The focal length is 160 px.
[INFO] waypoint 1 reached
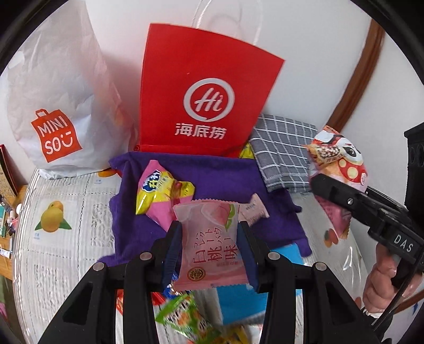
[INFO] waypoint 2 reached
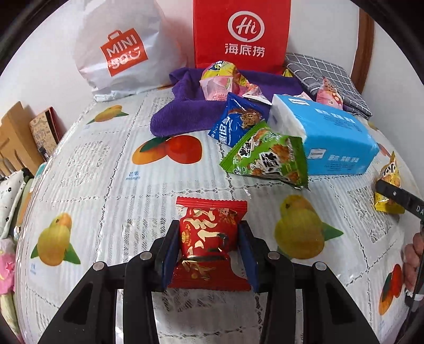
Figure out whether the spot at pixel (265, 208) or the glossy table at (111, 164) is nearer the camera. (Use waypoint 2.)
the spot at pixel (265, 208)
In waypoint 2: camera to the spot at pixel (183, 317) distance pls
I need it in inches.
3.2 in
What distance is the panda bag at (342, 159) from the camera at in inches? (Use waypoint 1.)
3.9 in
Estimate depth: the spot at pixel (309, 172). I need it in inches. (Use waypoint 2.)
6.1 in
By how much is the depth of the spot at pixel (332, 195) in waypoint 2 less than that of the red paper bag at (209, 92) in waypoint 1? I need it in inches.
3.4 in
